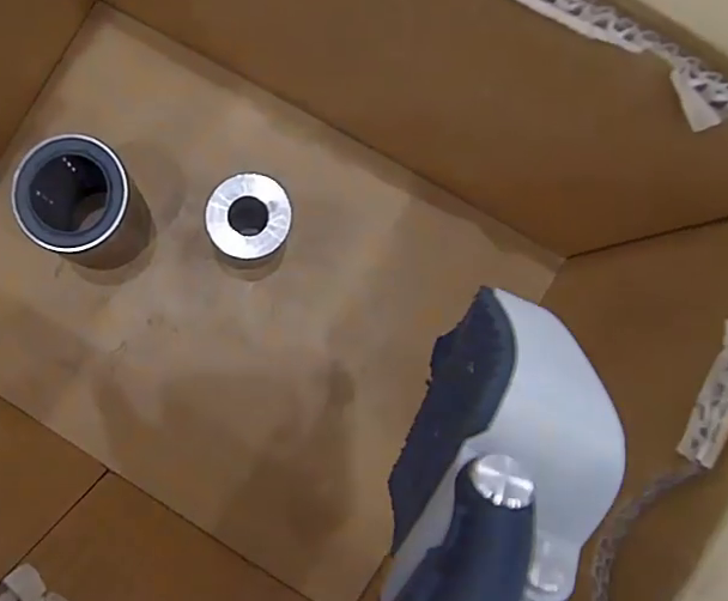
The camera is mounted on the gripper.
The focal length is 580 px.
(1) which of point (x=317, y=596) and the dark hollow cylinder at (x=71, y=194) does the camera see from farther away
Solution: point (x=317, y=596)
(2) Check if point (x=315, y=18) is closer to camera than point (x=170, y=463).
Solution: yes
(3) Camera distance of point (x=368, y=129)? Use centimeters.
Solution: approximately 29.7 centimeters
(4) How far does the camera sit from point (x=326, y=111)? Use centimeters.
Solution: approximately 29.9 centimeters
